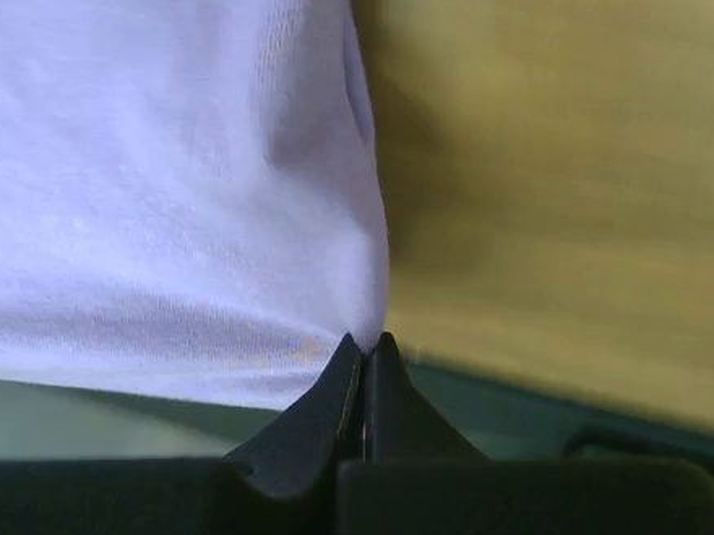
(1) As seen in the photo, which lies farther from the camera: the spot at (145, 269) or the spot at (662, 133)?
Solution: the spot at (145, 269)
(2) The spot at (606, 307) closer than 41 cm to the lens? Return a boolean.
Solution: true
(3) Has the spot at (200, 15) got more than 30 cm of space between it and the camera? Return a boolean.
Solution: false
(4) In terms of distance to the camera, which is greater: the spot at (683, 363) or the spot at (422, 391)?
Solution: the spot at (422, 391)
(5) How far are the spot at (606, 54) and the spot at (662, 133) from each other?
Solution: 2.1 cm
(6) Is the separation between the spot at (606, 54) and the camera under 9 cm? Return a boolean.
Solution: false
